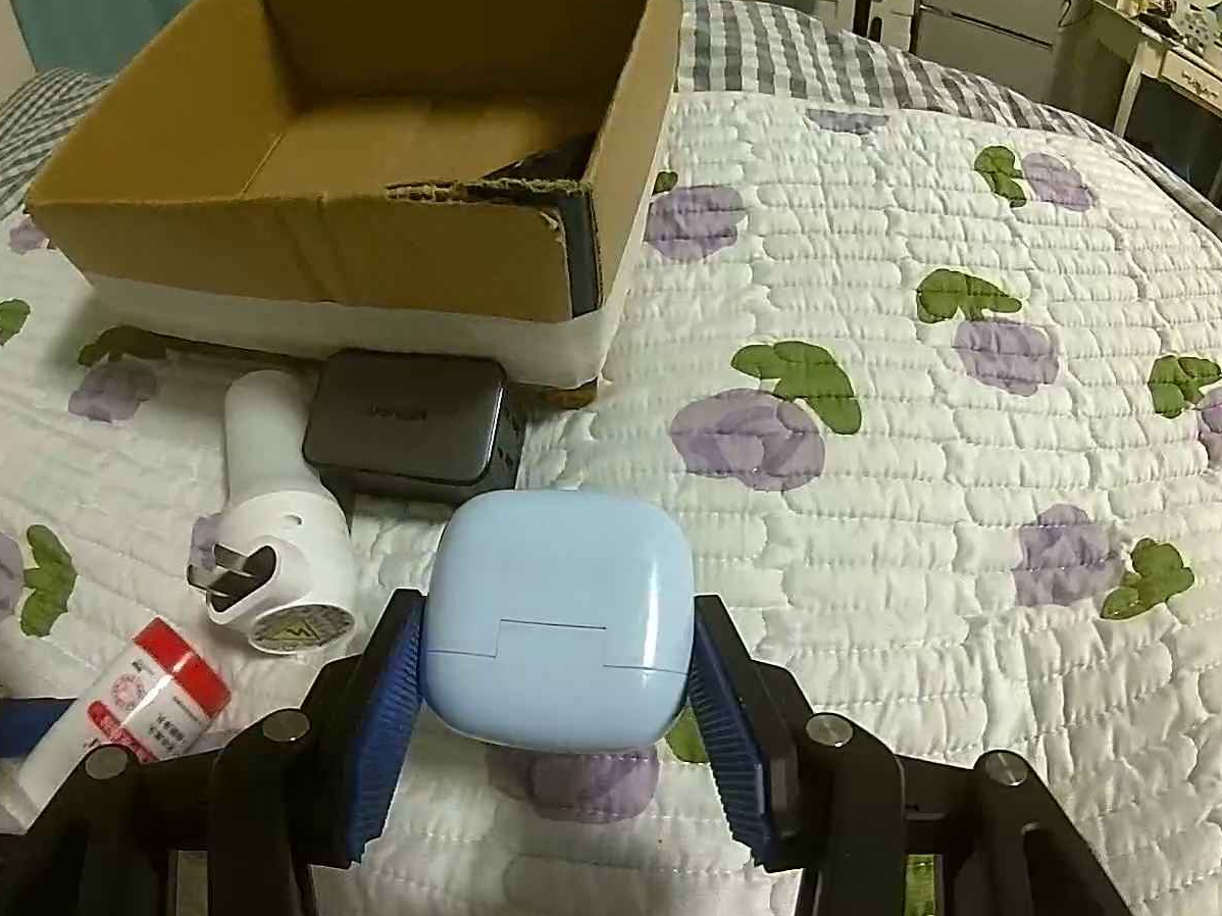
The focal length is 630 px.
Q: Estimate the camera's range to the white hair dryer at pixel (277, 579).
A. 26 mm
B. 154 mm
C. 47 mm
D. 85 mm
A: B
Q: width of the pale blue case at pixel (560, 598)?
A. 47 mm
B. 175 mm
C. 90 mm
A: A
Q: depth from camera for the cardboard box at pixel (226, 133)
A. 261 mm
B. 526 mm
C. 1060 mm
A: A
Q: please estimate depth for the flowered quilt at pixel (979, 437)
A. 179 mm
B. 311 mm
A: A
